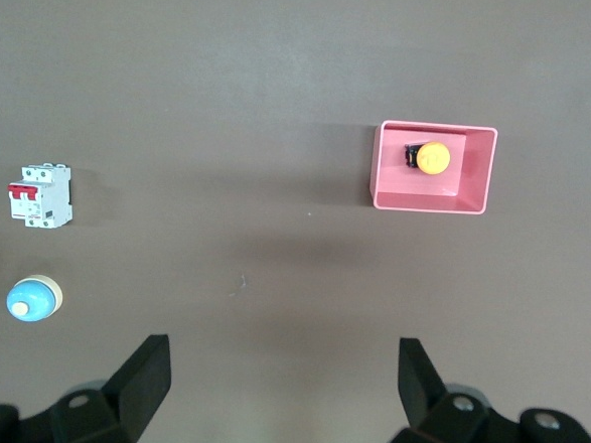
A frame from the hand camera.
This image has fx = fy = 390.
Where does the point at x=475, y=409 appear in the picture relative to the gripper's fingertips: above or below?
The point at x=475, y=409 appears below the gripper's fingertips in the picture.
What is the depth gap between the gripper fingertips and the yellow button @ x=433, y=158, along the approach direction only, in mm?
The approach-axis offset between the TCP and the yellow button @ x=433, y=158 is 307 millimetres.
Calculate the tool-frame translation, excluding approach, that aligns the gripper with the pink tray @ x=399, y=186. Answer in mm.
The sideways and vertical offset from the gripper's axis to the pink tray @ x=399, y=186 is 135 millimetres right and 42 millimetres up.
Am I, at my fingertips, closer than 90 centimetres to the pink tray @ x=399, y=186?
yes
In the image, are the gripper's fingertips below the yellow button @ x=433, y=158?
Yes.
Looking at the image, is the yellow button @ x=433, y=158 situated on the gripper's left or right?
To grasp the yellow button @ x=433, y=158, the jaws have to slide right.
